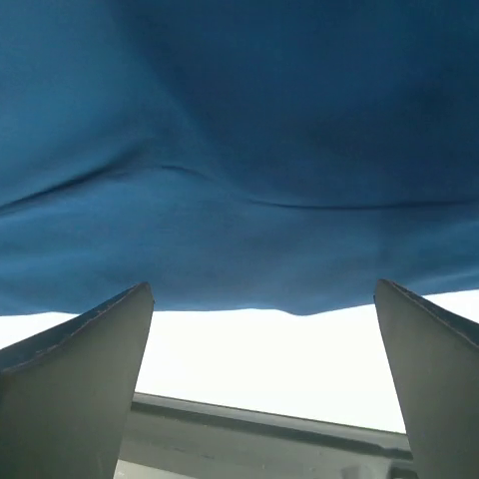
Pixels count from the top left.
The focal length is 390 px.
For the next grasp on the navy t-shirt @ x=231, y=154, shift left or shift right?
left

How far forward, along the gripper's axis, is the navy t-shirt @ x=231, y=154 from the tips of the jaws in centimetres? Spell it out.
six centimetres

